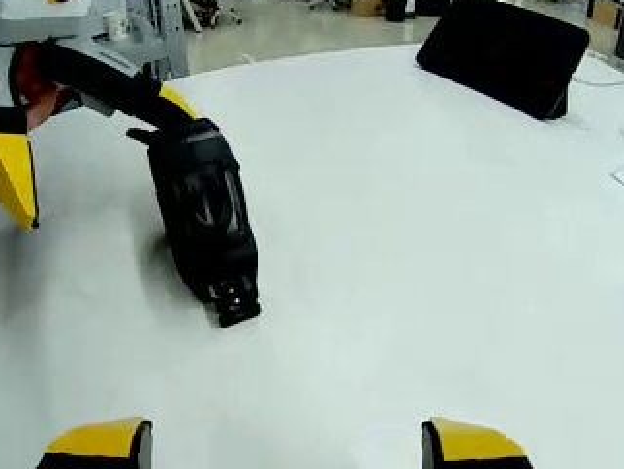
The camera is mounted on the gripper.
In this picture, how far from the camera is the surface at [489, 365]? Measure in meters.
Estimated at 0.196 m.
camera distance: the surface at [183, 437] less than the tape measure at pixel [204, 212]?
Yes
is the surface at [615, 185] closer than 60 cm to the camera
Yes
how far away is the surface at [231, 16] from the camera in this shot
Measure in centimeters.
Somewhere near 396.3 cm.
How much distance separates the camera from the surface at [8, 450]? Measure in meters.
About 0.144 m.
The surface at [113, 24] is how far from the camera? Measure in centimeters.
Estimated at 95.0 cm.
